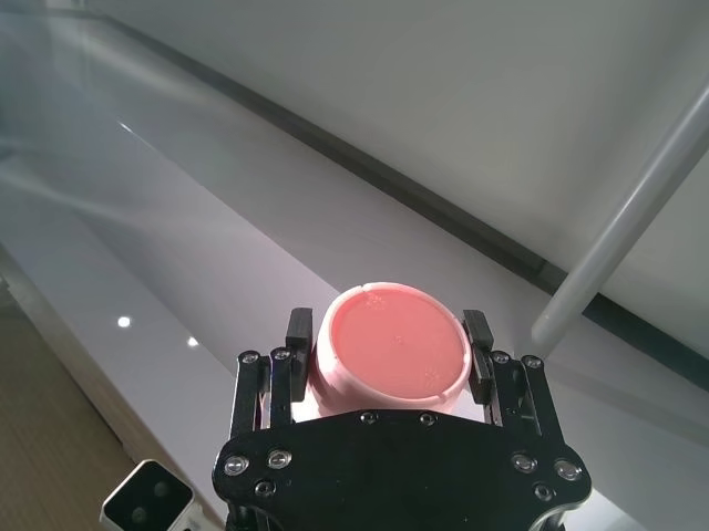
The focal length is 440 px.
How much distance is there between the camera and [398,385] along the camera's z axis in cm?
13.8

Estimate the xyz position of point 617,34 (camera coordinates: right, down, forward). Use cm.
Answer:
(40.2, -36.4, 66.7)

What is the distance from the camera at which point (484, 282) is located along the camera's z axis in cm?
89.2

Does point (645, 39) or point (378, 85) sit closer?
point (645, 39)

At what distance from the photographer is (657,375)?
0.80 m

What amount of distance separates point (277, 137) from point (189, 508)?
103.3 cm

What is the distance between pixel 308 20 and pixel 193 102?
42.4cm

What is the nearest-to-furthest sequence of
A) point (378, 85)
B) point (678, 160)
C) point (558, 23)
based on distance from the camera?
point (678, 160), point (558, 23), point (378, 85)

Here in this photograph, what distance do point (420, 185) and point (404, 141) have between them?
0.347 ft

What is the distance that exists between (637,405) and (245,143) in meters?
1.01

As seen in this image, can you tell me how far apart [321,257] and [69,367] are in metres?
0.91

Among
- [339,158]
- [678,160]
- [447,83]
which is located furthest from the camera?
[339,158]

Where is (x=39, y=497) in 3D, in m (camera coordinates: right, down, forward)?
(-0.725, 0.518, 0.987)

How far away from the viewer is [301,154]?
1.14 m

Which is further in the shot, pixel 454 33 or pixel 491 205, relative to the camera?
pixel 491 205

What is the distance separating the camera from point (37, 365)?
1230 millimetres

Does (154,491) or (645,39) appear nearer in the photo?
(154,491)

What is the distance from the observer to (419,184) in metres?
1.01

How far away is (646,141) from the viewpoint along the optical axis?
0.69 m

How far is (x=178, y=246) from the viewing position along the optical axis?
112.4 cm

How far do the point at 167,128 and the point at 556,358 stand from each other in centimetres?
101.6

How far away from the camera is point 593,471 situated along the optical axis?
0.60m

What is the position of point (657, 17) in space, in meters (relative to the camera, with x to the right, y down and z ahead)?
(0.438, -0.370, 0.632)
